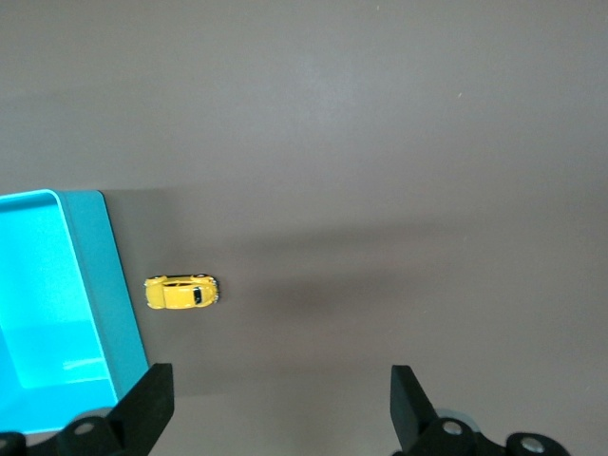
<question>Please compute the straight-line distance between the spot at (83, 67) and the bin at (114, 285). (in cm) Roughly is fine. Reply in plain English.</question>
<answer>In the real scene, the spot at (83, 67) and the bin at (114, 285) are separated by 30 centimeters, point to point.</answer>
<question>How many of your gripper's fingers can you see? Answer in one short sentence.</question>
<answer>I can see two gripper fingers.</answer>
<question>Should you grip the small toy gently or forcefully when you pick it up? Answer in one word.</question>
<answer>Gently</answer>
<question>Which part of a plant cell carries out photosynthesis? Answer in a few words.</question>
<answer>The chloroplast</answer>
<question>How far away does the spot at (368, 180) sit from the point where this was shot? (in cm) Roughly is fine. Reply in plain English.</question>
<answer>The distance from the camera to the spot at (368, 180) is 51 centimeters.</answer>
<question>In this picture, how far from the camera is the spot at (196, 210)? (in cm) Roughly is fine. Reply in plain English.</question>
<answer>In camera coordinates, the spot at (196, 210) has a depth of 53 centimeters.</answer>
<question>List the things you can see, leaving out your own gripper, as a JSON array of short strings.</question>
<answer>["yellow toy car", "blue plastic bin", "grey surface"]</answer>
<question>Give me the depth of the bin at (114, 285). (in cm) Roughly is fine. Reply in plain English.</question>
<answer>The distance from the camera to the bin at (114, 285) is 52 centimeters.</answer>
